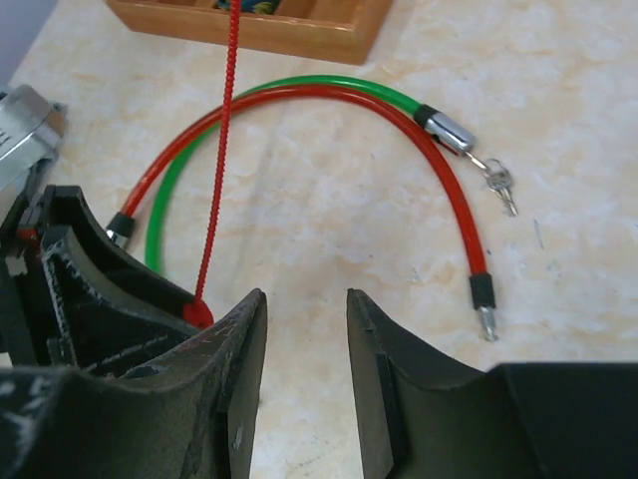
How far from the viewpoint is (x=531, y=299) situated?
288 millimetres

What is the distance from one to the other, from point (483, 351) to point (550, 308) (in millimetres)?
57

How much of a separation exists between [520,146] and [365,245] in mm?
154

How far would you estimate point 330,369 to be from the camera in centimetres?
31.6

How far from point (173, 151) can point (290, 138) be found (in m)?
0.13

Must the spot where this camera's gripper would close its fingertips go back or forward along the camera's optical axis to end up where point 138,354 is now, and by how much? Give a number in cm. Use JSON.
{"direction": "forward", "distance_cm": 7.8}

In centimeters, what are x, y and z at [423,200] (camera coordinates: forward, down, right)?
(33.5, -3.7, 8.9)

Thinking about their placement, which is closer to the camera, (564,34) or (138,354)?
(138,354)

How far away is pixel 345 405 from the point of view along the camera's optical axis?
305 mm

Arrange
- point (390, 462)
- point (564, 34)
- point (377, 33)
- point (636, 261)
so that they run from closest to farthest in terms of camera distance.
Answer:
point (390, 462), point (636, 261), point (564, 34), point (377, 33)

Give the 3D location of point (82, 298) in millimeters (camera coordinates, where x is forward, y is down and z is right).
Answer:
(190, 27, -116)

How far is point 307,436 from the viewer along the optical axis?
1.007ft

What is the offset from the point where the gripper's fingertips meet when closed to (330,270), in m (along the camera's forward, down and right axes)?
(0.192, 0.004, 0.014)

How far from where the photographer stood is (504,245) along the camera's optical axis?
0.30 metres

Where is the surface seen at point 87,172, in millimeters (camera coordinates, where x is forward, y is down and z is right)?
(469, -85, -281)

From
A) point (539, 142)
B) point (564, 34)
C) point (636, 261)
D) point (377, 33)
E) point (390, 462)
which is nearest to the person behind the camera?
point (390, 462)

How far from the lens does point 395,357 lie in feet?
0.27

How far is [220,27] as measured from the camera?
42.9cm

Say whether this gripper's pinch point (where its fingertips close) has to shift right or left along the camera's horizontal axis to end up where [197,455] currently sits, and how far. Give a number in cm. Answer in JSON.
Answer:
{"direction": "left", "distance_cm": 1.6}

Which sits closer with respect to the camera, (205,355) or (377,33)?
(205,355)

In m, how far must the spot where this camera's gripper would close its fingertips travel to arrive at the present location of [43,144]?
0.13

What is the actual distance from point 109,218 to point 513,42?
45.0 centimetres

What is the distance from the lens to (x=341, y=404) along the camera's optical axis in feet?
1.00

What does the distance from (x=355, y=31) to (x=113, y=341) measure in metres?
0.32

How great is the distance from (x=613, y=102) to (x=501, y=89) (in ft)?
0.28

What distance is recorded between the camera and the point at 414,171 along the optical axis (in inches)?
13.59

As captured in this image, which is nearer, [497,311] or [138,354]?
[138,354]
